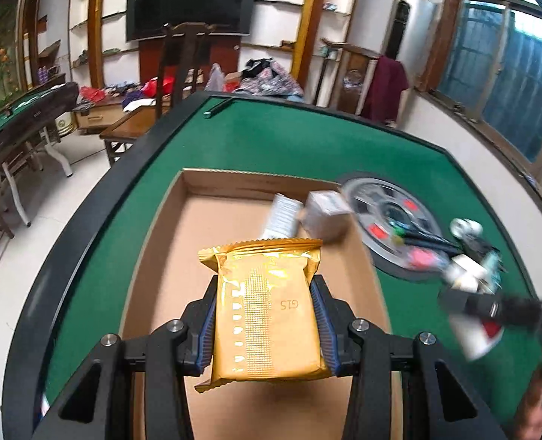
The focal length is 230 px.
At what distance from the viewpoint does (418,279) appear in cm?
24.5

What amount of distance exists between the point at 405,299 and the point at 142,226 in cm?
31.7

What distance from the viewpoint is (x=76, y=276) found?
17.3 cm

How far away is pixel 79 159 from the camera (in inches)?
57.58

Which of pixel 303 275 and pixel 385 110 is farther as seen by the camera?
pixel 385 110

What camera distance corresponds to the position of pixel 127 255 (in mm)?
210

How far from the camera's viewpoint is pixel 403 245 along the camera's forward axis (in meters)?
0.281

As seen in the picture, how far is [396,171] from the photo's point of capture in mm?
431

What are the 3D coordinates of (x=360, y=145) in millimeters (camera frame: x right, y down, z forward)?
(205, -170, 482)

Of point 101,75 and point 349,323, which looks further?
point 101,75

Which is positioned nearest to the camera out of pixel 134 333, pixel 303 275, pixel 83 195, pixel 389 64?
pixel 303 275

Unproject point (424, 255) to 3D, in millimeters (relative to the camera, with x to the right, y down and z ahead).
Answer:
(208, 47, 260)

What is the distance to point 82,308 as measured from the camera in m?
0.157

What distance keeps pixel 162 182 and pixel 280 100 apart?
45.9 cm

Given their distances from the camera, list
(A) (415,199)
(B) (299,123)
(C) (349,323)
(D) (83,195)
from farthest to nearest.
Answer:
(D) (83,195), (B) (299,123), (A) (415,199), (C) (349,323)

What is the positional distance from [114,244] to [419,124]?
2.179 meters

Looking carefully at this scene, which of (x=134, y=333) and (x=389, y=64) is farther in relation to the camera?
(x=389, y=64)

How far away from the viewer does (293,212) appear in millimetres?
244

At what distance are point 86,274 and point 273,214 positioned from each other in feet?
0.704

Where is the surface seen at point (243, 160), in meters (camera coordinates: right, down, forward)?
(-0.044, -0.096, 0.361)

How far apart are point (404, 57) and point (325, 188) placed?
186.8 centimetres

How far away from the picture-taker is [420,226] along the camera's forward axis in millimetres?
317

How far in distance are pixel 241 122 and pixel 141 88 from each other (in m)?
2.097
